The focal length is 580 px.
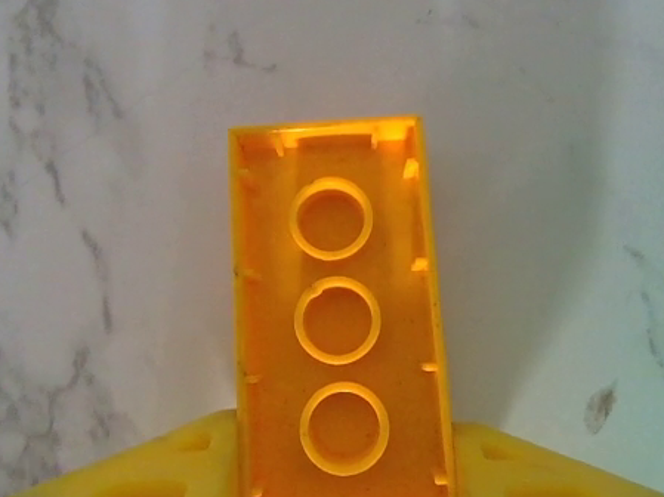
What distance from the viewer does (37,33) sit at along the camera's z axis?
0.380 ft

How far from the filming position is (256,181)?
9.6 centimetres

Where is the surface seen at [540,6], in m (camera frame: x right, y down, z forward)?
(0.040, -0.047, 0.109)

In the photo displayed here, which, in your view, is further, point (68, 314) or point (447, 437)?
point (68, 314)

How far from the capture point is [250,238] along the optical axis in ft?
0.310

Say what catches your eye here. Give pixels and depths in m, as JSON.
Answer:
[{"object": "yellow-orange brick", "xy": [339, 335], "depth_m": 0.090}]

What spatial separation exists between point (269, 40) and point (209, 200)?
34 mm

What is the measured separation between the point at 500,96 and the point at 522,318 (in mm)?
41

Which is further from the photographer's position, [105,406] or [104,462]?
[105,406]

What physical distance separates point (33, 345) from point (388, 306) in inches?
2.53

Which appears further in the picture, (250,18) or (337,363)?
(250,18)

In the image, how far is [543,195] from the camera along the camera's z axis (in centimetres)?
10.3

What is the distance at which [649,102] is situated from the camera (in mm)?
105

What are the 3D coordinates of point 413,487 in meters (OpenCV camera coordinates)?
(0.012, 0.035, 0.086)

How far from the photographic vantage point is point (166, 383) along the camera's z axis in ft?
0.337

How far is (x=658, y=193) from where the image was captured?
0.335ft

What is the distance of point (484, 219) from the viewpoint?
0.339 feet

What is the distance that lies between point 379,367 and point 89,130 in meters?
0.071
